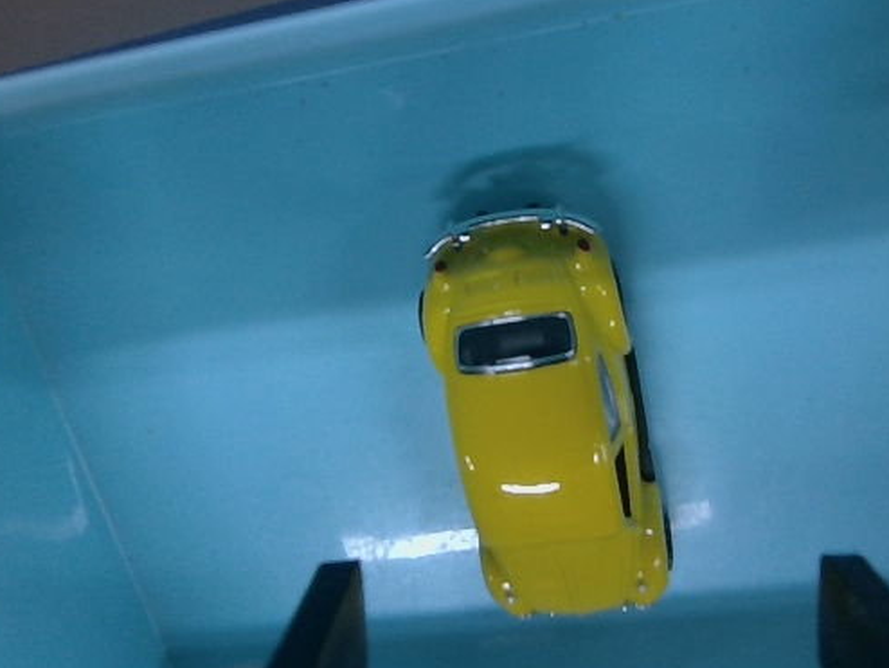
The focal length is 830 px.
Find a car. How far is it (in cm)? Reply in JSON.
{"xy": [524, 326], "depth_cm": 16.7}
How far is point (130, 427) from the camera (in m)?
0.230
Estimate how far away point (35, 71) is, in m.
0.199
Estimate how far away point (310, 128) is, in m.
0.191
